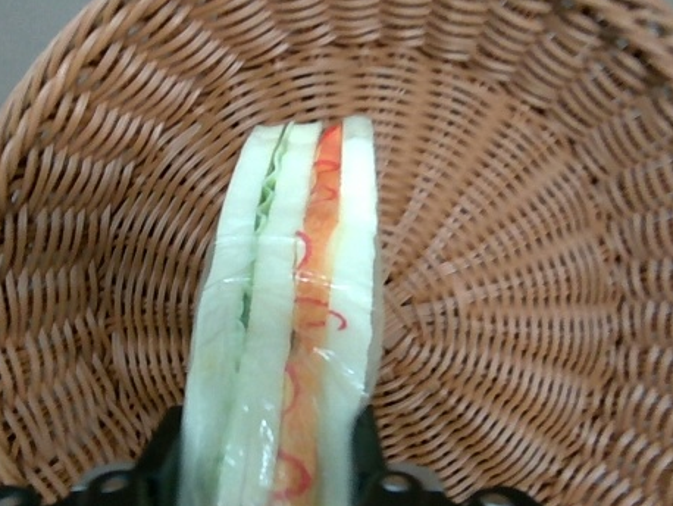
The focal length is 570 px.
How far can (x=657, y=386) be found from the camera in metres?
0.23

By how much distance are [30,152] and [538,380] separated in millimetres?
217

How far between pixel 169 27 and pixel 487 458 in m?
0.21

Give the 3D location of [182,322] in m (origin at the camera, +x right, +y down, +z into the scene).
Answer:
(-0.065, 0.030, 0.239)

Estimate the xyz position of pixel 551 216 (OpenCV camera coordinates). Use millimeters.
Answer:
(87, -15, 234)

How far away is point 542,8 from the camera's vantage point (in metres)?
0.20

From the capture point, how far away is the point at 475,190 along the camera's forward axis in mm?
235

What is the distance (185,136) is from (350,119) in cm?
7.7

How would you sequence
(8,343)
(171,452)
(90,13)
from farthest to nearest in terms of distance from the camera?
(8,343) → (90,13) → (171,452)

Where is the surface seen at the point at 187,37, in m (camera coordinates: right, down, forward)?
(-0.054, -0.077, 0.202)

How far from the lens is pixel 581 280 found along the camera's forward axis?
0.784ft

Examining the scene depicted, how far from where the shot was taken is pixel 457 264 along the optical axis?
23.9cm

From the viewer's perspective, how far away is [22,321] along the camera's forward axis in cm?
21.1

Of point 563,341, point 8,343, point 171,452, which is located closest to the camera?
point 171,452

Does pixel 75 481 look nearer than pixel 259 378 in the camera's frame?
No

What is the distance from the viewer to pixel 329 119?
0.763 feet

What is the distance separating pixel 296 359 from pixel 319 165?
0.210 ft

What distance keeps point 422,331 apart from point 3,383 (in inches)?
6.47

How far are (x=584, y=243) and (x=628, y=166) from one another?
3.4 cm

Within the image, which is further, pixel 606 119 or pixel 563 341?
pixel 563 341

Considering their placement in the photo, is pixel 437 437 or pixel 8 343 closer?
pixel 8 343

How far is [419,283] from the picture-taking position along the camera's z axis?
0.789 ft

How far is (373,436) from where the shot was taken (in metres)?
0.14
